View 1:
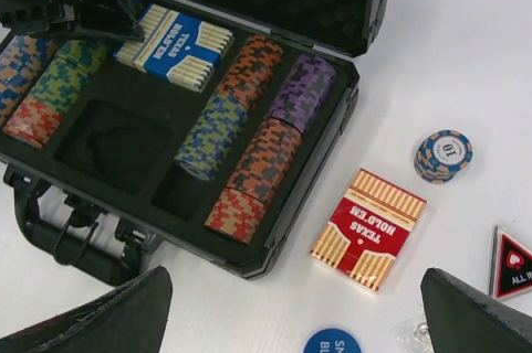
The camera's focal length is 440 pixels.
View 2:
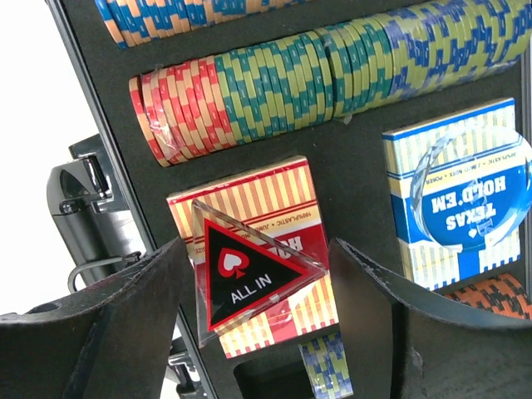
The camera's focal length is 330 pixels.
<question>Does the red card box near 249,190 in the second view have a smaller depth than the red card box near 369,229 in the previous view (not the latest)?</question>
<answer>Yes.</answer>
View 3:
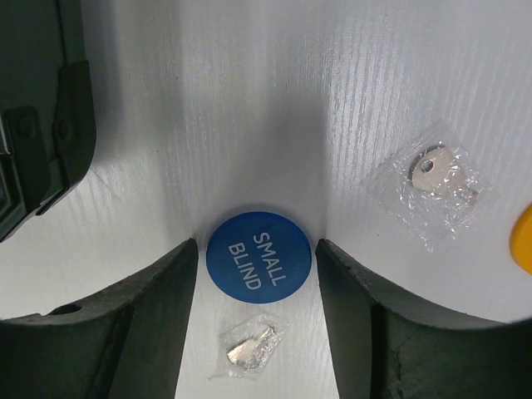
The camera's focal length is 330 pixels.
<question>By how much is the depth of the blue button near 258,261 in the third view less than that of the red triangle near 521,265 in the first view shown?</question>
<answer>21.6 centimeters.</answer>
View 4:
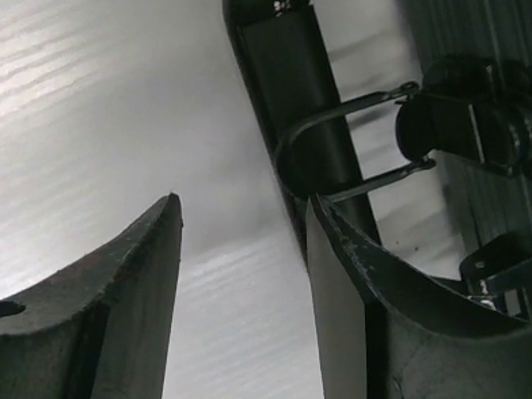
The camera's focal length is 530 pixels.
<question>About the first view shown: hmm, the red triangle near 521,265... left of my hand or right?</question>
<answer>Right.</answer>
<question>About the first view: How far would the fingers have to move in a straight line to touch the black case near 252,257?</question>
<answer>18.9 centimeters.</answer>
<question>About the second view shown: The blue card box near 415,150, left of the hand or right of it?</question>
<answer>Right.</answer>
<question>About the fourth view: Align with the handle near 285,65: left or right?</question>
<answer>Right.</answer>
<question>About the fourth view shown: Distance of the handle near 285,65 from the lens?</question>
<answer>15.3 centimeters.</answer>
